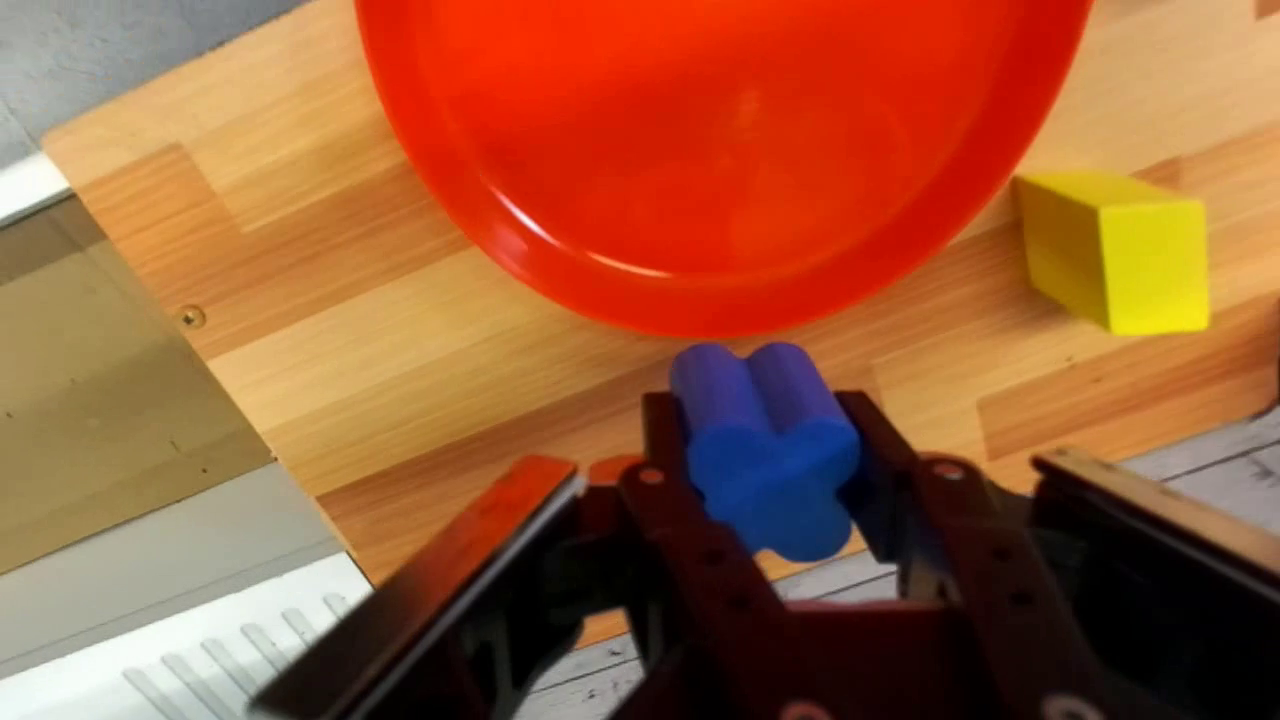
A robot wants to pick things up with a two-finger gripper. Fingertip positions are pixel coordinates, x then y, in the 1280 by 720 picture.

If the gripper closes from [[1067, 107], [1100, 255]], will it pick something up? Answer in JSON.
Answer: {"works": false, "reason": "finger_hits_object"}

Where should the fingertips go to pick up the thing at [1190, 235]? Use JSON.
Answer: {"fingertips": [[962, 320], [1221, 140]]}

